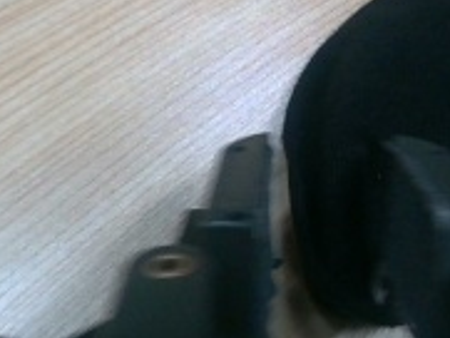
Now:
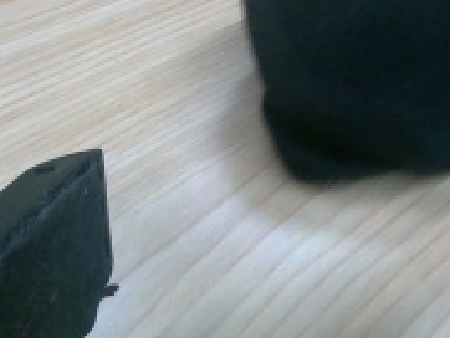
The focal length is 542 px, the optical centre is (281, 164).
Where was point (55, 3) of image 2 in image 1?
out of view
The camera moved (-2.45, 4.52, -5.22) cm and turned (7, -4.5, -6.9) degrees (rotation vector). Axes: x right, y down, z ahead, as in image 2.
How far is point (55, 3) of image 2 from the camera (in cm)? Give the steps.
Same point in image 1: out of view, so can't triangulate
Estimated depth ≈ 17.8 cm
